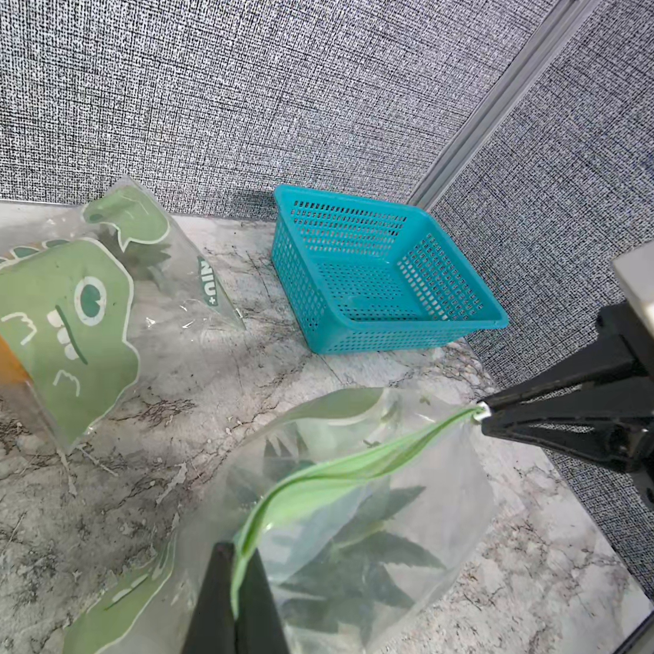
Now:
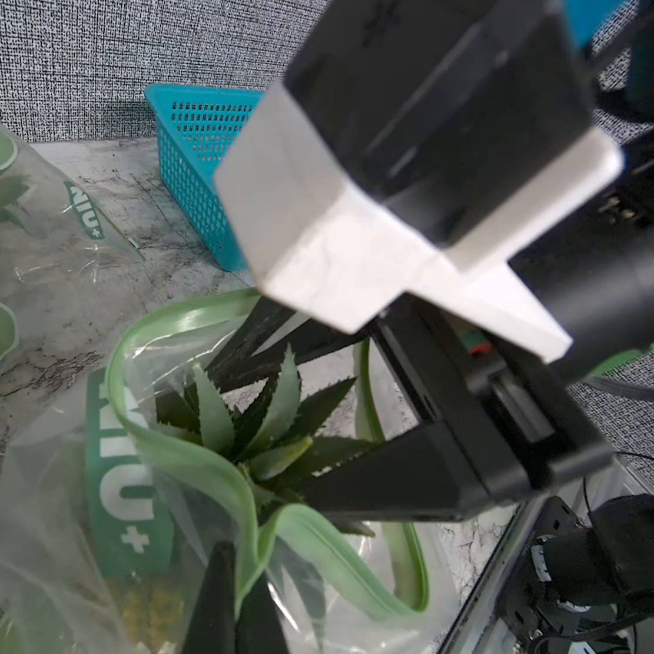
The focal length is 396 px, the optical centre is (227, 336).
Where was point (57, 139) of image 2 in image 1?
[193, 213]
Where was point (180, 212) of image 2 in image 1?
[282, 291]
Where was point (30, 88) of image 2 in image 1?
[183, 173]
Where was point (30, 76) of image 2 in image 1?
[185, 164]
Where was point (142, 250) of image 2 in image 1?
[244, 319]
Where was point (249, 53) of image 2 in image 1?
[368, 164]
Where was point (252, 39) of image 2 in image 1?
[374, 153]
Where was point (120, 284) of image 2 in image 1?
[222, 347]
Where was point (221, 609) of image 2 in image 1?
on the gripper
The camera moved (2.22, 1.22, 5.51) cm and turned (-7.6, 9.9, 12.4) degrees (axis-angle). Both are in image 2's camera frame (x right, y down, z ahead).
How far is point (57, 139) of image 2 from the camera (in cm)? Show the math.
Match in image 1: (193, 213)
Lens distortion: small, but non-square pixels can throw off triangulation
Estimated depth ≈ 56.3 cm
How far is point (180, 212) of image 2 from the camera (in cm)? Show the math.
Match in image 1: (282, 291)
Lens distortion: small, but non-square pixels can throw off triangulation
Estimated depth ≈ 54.6 cm
